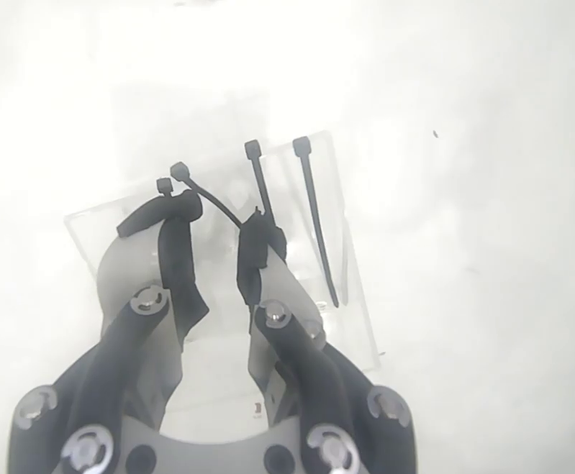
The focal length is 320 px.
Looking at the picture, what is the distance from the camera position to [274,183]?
0.149 meters

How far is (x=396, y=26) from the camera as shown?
136 mm

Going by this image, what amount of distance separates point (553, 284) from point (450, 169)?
0.261 ft

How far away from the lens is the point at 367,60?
139 mm

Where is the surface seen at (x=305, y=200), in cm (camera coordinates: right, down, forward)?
(0.6, -1.7, 15.4)

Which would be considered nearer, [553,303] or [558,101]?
[558,101]

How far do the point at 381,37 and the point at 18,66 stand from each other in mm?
152

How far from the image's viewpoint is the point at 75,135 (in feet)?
0.419

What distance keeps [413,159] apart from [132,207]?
0.423 ft

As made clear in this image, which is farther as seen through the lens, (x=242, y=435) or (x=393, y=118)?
(x=242, y=435)

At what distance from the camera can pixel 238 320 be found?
169 mm

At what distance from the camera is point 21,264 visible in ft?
0.465

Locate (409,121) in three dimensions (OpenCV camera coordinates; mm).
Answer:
(48, -49, 149)

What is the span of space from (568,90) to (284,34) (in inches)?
4.51

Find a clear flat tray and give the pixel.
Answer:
[84,226]

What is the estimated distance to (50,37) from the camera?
11.4cm

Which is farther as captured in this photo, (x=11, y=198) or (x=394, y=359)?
(x=394, y=359)

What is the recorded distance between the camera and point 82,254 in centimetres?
14.5
